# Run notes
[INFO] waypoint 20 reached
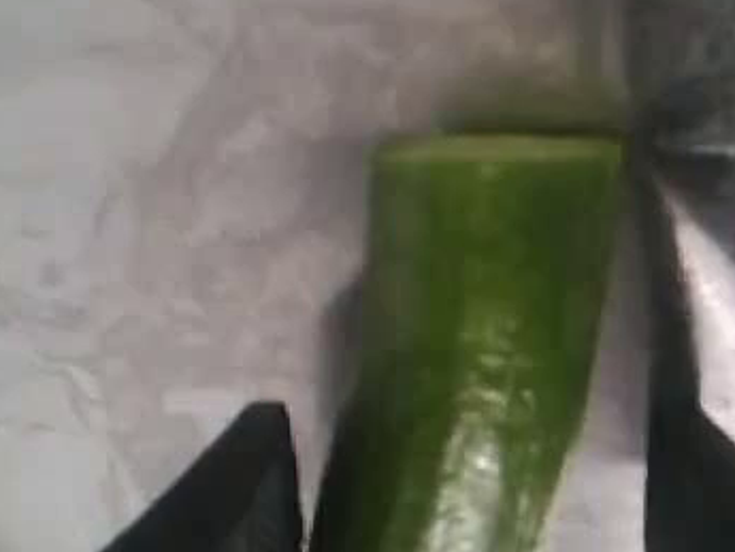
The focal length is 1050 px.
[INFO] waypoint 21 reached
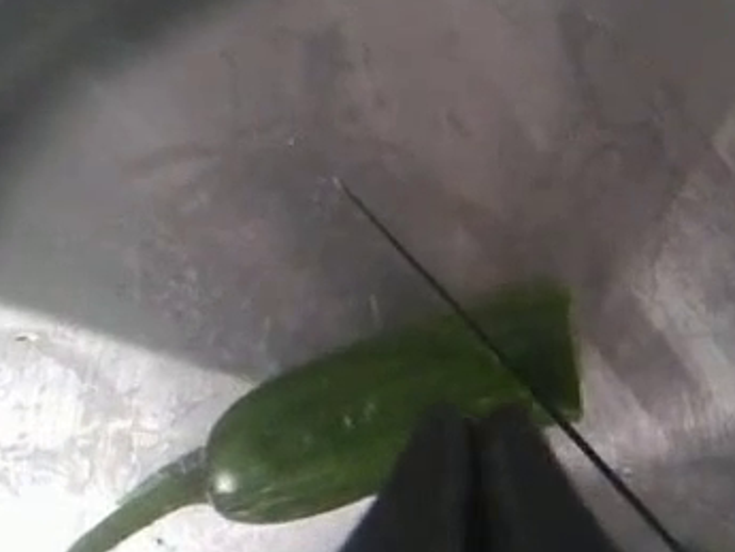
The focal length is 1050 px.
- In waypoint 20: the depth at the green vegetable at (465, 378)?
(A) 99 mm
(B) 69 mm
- A
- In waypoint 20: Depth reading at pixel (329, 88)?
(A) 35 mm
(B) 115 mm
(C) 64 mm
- B
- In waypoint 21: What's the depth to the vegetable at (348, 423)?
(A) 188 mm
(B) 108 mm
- A
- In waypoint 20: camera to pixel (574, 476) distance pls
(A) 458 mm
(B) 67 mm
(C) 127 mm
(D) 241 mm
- C
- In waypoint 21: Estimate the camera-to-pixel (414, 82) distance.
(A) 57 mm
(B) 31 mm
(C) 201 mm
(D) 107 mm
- C
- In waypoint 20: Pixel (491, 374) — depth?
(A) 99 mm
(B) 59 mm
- A
